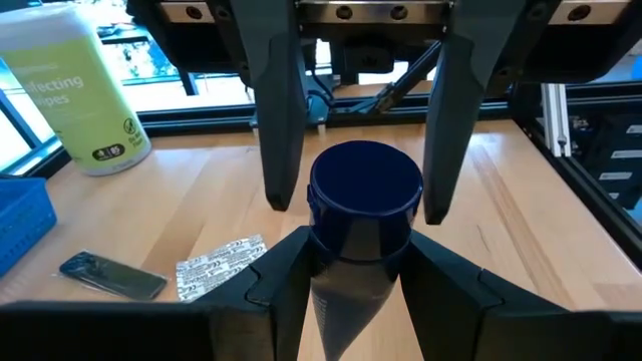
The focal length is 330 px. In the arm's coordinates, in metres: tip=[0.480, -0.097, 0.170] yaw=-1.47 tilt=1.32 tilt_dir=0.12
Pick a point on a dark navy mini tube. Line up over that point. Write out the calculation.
Dark navy mini tube: at (364, 189)
Going straight down, the gripper lands at: (353, 240)
Gap right in the image ≈ 0.002 m
Gap up in the image ≈ -0.014 m (as if seen from straight overhead; perspective puts the point's pixel above the landing spot)
Image right, in the arm's axes = (cos(yaw), sin(yaw)) = (cos(-1.47), sin(-1.47)) = (0.101, -0.995)
Image up, in the arm's axes = (-sin(yaw), cos(yaw)) = (0.995, 0.101)
Move = gap right × image right + gap up × image up = 0.002 × (0.101, -0.995) + (-0.014) × (0.995, 0.101) = (-0.014, -0.003) m
Goal = tip + move = (0.480, -0.097) + (-0.014, -0.003) = (0.466, -0.100) m
Distance to move = √((-0.014)² + (-0.003)²) = 0.014 m
Lined up already (within 0.02 m)? 0.014 < 0.02, so yes
